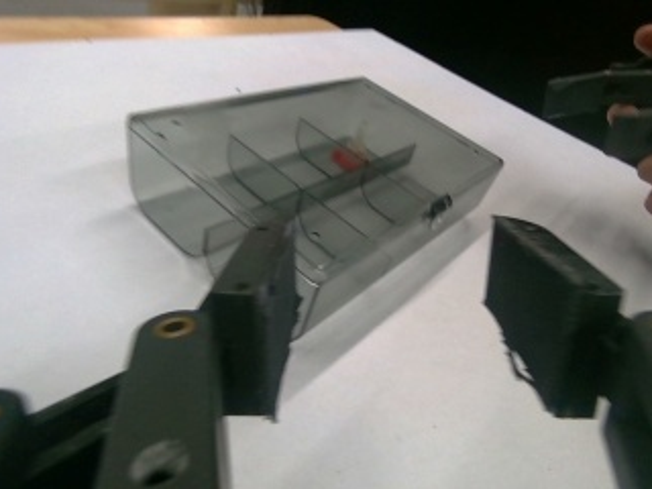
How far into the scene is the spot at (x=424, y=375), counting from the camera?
~195mm

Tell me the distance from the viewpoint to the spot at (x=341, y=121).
~330mm

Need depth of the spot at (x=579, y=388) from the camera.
~71mm

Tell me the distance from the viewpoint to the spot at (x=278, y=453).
~155mm

